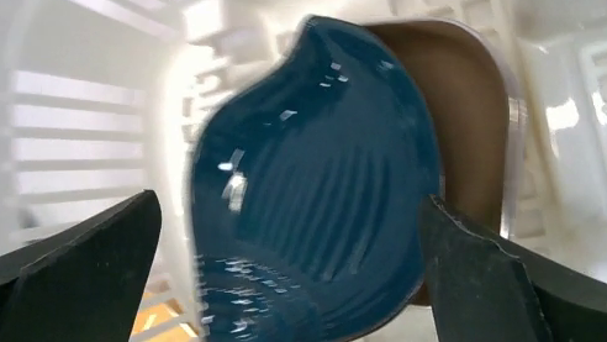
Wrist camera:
Q: Along the gripper's pointing direction, how far is the fingertip plane from the tan plate at column 470, row 126? In centimeters, please.
A: around 6.4 centimeters
Q: Along the gripper's pointing direction, how far is the fingertip plane from the teal plate at column 307, row 219? In centimeters, please.
A: around 5.1 centimeters
Q: To grab the tan plate at column 470, row 126, do I steer left or right?
A: right
